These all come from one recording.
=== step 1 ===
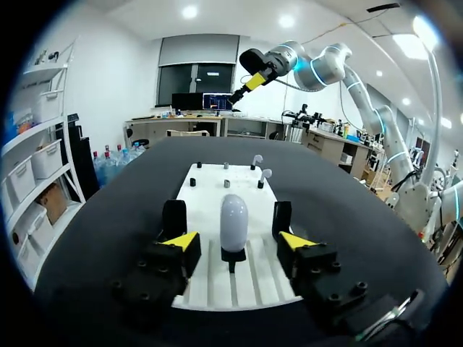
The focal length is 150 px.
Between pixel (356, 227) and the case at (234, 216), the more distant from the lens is pixel (356, 227).
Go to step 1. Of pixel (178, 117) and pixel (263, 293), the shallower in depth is pixel (263, 293).
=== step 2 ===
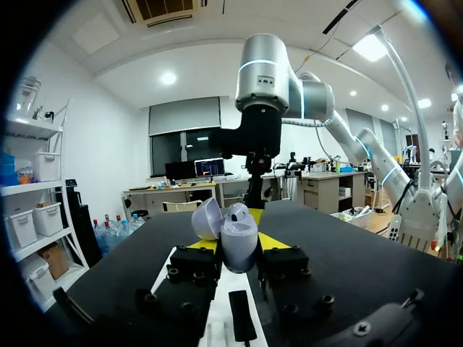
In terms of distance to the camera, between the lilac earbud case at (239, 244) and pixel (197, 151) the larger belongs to pixel (197, 151).
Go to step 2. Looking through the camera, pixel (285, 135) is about 274.7 cm away.
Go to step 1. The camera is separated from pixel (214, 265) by 12.8 cm.
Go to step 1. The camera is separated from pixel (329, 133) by 182.4 cm.
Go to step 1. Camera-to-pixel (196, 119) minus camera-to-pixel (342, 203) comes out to 177.6 cm.
